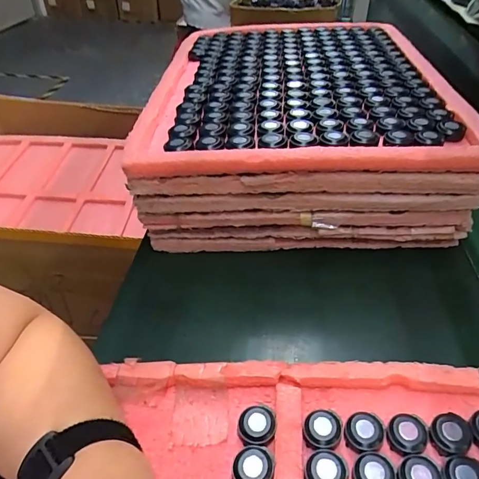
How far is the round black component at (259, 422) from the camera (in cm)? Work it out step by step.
Edges: (257, 405), (257, 445)
Actual size ≈ 3.1 cm
Size in the image = 445 - 405 = 40 px
Focal length ≈ 410 px
Distance from the camera = focal length × actual size / size in the image = 410 × 3.1 / 40 = 31.8 cm
